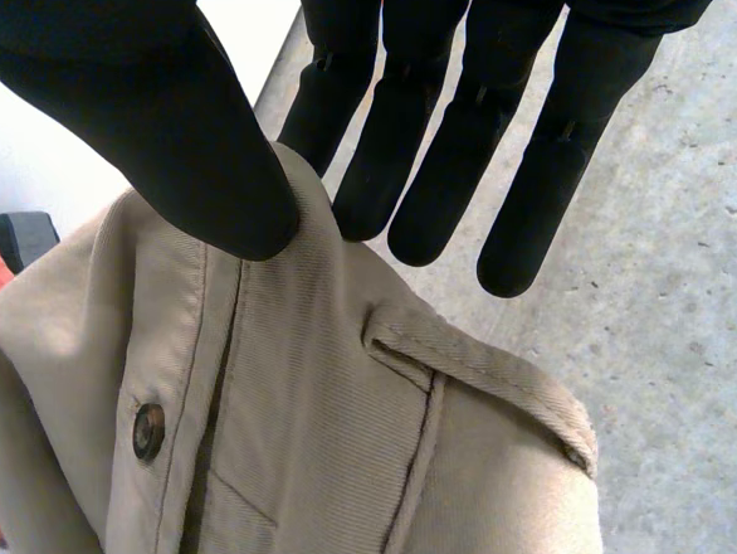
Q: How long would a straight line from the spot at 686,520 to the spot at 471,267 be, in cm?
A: 37.4cm
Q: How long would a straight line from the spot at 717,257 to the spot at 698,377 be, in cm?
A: 13.7cm
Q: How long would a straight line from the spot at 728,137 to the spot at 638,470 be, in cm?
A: 39.6cm
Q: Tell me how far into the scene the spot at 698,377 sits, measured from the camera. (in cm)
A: 56.3cm
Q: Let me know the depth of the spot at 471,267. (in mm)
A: 683mm
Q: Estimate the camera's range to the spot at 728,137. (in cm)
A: 57.9cm
